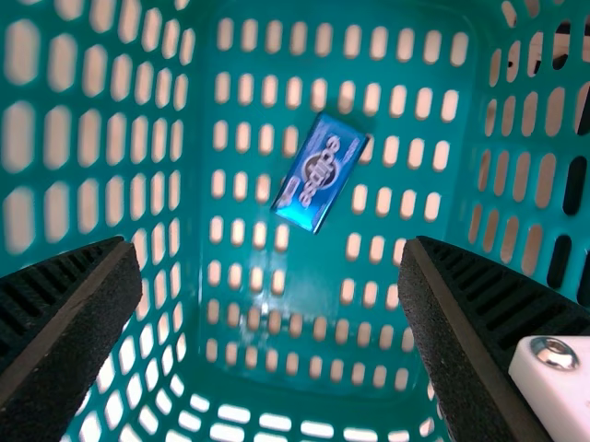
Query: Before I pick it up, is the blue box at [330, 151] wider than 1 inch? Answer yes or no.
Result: Yes
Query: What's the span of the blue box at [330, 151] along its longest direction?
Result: About 3.0 inches
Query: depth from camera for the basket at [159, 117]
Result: About 8.8 inches
